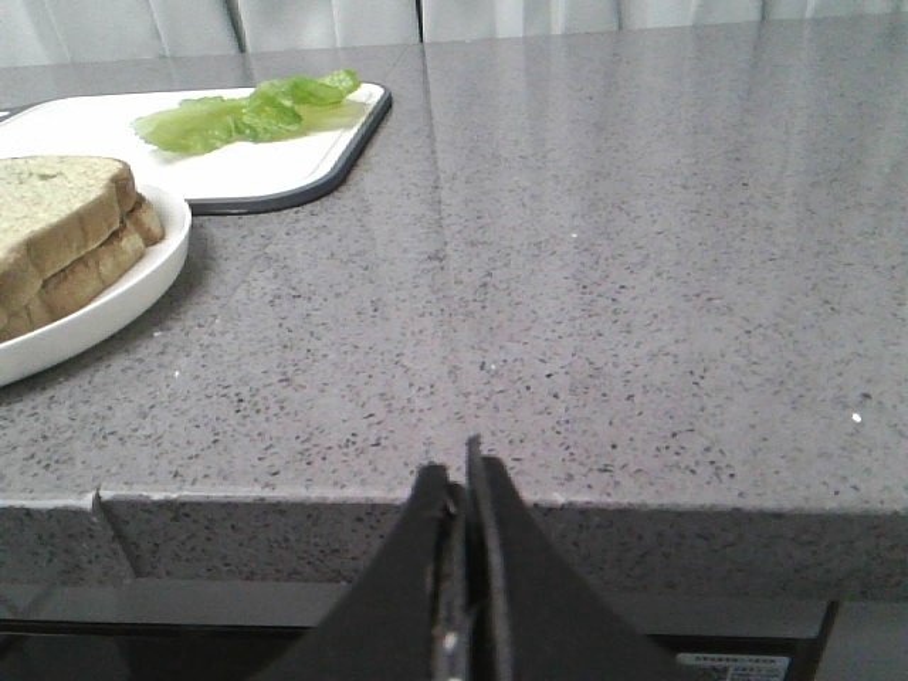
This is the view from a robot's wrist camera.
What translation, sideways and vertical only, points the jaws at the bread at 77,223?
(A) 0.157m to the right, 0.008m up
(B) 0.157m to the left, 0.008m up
(B)
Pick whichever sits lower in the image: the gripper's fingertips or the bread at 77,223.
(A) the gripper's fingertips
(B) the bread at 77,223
(A)
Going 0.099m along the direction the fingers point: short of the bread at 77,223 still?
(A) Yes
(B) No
(A)
